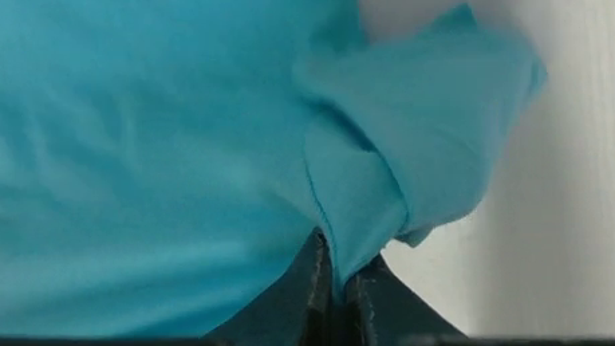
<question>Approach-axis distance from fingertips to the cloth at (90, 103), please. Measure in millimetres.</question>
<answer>About 124 mm</answer>
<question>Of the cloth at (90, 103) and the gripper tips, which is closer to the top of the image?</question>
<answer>The cloth at (90, 103)</answer>
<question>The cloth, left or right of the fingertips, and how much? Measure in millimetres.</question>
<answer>124 mm left</answer>
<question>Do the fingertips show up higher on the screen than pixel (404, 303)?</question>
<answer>Yes</answer>
